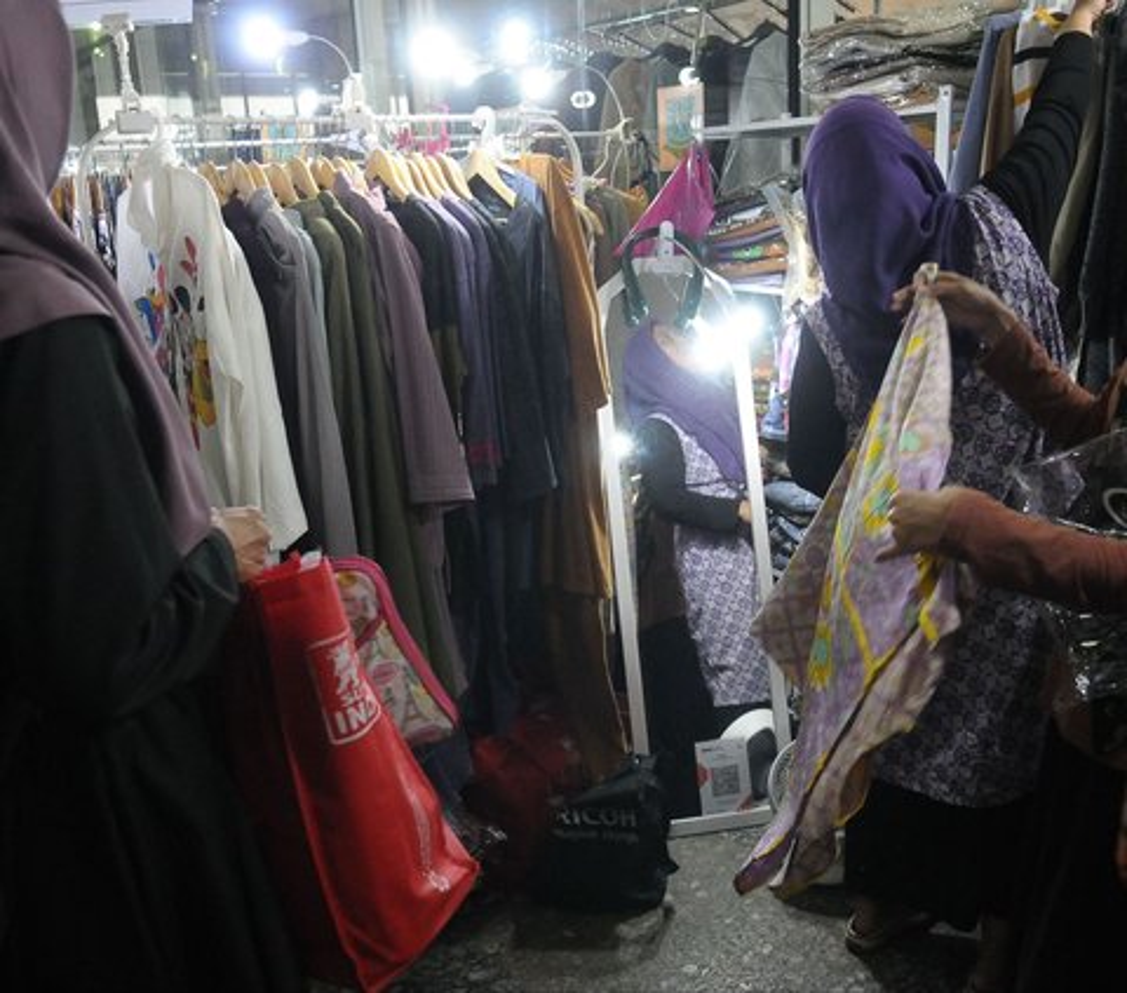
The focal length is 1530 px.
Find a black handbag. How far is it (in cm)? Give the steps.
Position in the image: (609, 843)
Opposite edges: (571, 909), (653, 759)
Span in pixels = sqrt((653 - 571)^2 + (909 - 759)^2) = 171 px
Actual span: about 32.0 cm
Distance from the camera = focal length * actual span / span in pixels = 1530 * 32.0 / 171 = 286.3 cm
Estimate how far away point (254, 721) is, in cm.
208.9
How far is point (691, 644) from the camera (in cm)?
308.7
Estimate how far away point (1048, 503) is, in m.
2.082
